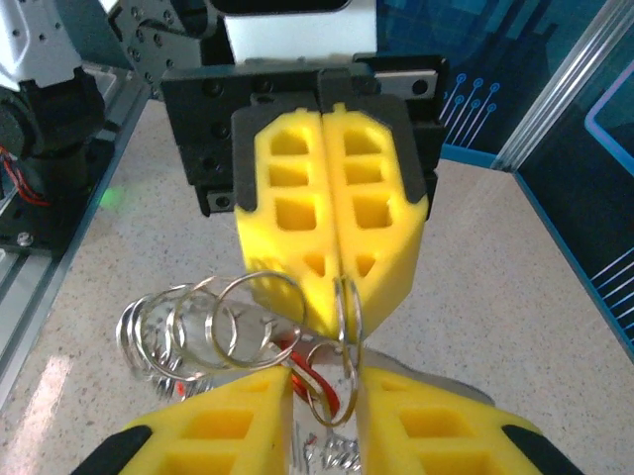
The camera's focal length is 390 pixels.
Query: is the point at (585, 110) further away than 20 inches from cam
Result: Yep
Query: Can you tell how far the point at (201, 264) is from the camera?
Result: The camera is 17.2 inches from the point at (201, 264).
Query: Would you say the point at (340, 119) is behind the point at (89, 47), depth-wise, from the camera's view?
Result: Nope
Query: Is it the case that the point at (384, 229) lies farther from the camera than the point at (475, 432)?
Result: Yep
